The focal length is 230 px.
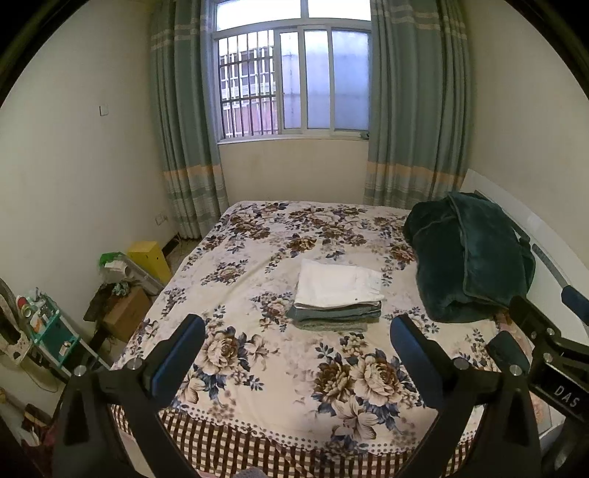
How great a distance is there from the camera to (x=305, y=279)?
2.662 feet

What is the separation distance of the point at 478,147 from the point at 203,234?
2606 millimetres

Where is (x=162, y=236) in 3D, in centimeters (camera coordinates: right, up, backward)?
(-138.5, 10.8, -199.0)

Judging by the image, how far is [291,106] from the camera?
1.662 meters

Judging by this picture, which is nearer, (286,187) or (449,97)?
(449,97)

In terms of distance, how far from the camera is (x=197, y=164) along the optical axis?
1741mm

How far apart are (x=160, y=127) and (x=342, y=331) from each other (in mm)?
2114

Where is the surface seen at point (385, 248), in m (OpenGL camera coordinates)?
(0.487, -0.007, -1.188)

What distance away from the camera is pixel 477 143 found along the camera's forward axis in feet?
3.909

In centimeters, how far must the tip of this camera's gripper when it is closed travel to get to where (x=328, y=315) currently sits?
63.3

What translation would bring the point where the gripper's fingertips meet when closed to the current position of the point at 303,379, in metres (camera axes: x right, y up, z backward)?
(0.014, -0.386, -0.495)

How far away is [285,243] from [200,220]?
3.927 ft

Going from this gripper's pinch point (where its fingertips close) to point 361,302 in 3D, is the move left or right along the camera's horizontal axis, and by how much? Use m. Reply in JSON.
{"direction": "right", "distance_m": 0.207}

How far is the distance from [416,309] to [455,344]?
24.1cm

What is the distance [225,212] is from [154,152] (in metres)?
1.030

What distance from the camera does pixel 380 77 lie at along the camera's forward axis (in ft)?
3.939

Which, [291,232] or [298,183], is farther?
[298,183]

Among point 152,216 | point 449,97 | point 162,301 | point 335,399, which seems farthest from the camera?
point 152,216

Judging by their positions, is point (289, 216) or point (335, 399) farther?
point (289, 216)

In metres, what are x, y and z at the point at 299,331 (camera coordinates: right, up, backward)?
(0.002, -0.308, -0.785)

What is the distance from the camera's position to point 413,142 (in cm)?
141.9

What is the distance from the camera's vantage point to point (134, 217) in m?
1.590

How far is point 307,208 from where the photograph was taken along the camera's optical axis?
162.0 centimetres

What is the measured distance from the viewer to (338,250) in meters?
1.191

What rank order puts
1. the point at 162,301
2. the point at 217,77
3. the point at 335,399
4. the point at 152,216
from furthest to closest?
1. the point at 152,216
2. the point at 217,77
3. the point at 162,301
4. the point at 335,399

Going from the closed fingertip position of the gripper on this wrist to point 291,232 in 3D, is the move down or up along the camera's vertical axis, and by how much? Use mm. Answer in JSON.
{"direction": "up", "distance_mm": 120}

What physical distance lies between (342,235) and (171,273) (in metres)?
1.477
